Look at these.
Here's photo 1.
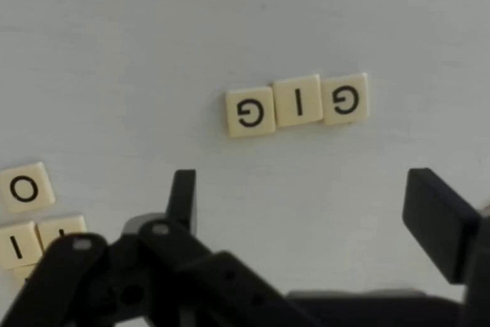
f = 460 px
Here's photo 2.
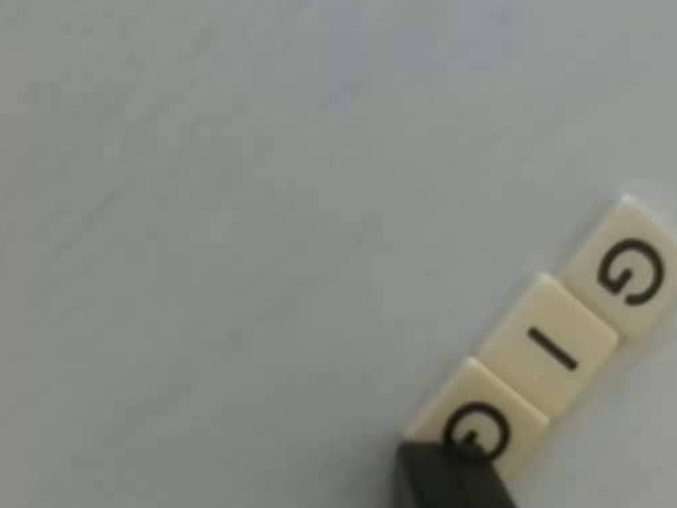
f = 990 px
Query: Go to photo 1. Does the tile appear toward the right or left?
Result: left
